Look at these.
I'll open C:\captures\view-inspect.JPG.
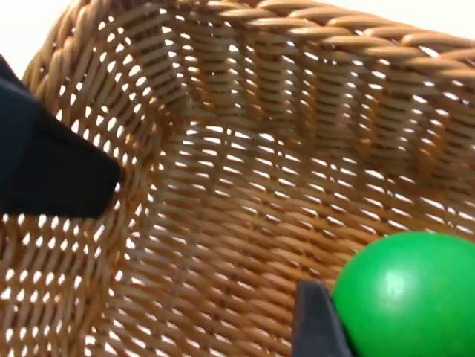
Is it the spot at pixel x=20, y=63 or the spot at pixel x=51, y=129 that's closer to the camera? The spot at pixel x=51, y=129.
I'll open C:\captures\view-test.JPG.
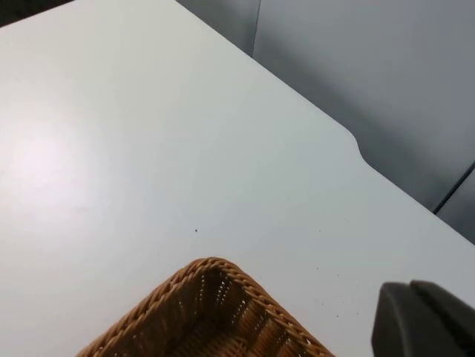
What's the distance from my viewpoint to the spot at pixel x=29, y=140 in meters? Roughly 0.555 m.
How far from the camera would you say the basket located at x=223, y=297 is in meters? Roughly 0.441 m.
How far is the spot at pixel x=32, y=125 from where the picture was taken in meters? Roughly 0.570 m.
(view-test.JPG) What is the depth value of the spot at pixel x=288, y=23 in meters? Roughly 0.713 m.
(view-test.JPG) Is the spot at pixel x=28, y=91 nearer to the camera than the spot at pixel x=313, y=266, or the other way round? The spot at pixel x=313, y=266.
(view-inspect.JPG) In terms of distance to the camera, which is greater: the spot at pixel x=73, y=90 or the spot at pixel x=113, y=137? The spot at pixel x=113, y=137.
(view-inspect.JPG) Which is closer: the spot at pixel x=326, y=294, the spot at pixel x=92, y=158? The spot at pixel x=326, y=294.
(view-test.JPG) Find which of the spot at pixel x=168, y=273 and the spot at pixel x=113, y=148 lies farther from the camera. The spot at pixel x=113, y=148.
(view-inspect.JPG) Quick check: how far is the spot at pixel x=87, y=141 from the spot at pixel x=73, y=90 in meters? Roughly 0.022 m.
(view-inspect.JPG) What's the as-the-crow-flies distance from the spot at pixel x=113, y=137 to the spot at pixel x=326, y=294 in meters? Roughly 0.121 m.
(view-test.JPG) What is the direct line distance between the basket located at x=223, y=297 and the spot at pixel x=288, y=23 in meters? Roughly 0.466 m.
